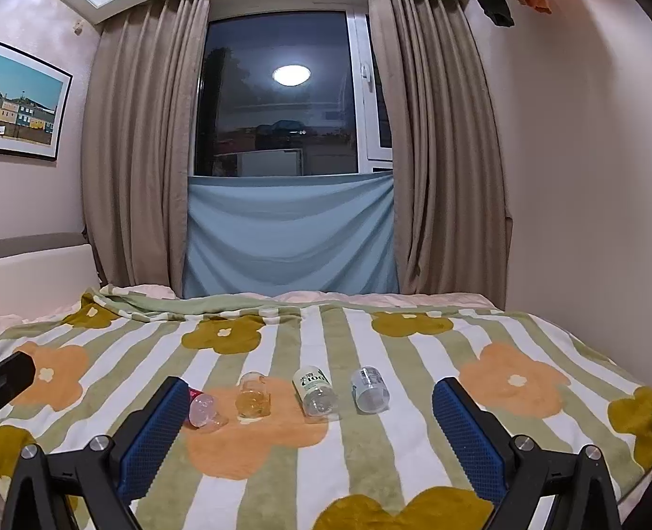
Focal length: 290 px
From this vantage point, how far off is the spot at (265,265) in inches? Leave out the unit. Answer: 53.4
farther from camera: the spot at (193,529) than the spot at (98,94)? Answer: no
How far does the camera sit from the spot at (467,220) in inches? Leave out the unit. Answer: 51.2
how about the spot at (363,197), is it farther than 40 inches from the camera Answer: yes
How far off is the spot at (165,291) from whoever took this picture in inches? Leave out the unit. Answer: 38.8
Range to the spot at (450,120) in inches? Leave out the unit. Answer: 46.3
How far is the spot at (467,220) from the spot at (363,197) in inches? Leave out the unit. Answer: 20.8
